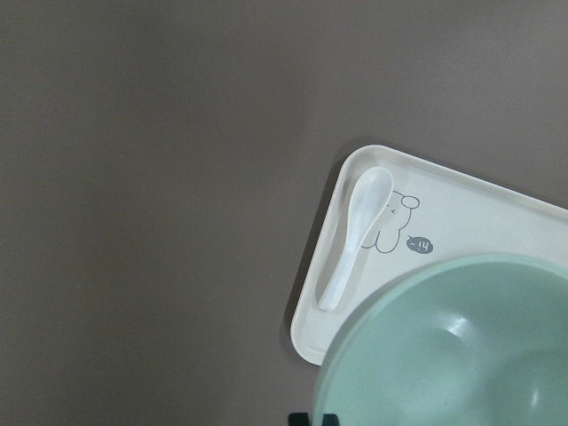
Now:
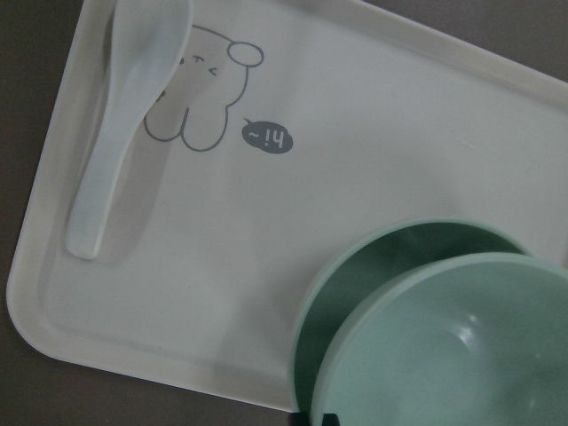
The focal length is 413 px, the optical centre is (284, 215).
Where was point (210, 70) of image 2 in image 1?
[392, 211]
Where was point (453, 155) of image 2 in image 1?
[518, 253]
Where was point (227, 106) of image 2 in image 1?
[399, 229]
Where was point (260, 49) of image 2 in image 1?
[418, 199]
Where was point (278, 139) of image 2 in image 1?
[425, 246]
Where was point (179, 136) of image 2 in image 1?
[374, 245]
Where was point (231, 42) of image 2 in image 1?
[403, 196]
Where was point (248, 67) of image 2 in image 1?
[411, 209]
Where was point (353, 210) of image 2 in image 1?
hidden
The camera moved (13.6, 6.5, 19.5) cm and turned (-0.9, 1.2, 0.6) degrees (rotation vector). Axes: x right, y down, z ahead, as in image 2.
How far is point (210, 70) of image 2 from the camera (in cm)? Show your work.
Match in image 1: (392, 211)
Lens distortion: small
With the camera's turn undone = (392, 211) rotated by (0.9, -1.2, -0.6) degrees = (383, 203)
Parallax in x = 383 - 210 = 173 px
Pixels from centre = 383 - 284 = 99 px
Depth = (focal length * move right - pixels from centre * move ahead) / parallax = (413 * 13.6 - 99 * 19.5) / 173 = (5616.8 - 1930.5) / 173 = 3686.3 / 173 = 21.3 cm
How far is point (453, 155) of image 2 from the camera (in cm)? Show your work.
Match in image 1: (518, 253)
Lens distortion: small
With the camera's turn undone = (518, 253) rotated by (0.9, -1.2, -0.6) degrees = (507, 244)
Parallax in y = 244 - 155 = 89 px
Pixels from centre = 244 - 215 = 29 px
Depth = (focal length * move down - pixels from centre * move ahead) / parallax = (413 * 6.5 - 29 * 19.5) / 89 = (2684.5 - 565.5) / 89 = 2119 / 89 = 23.8 cm
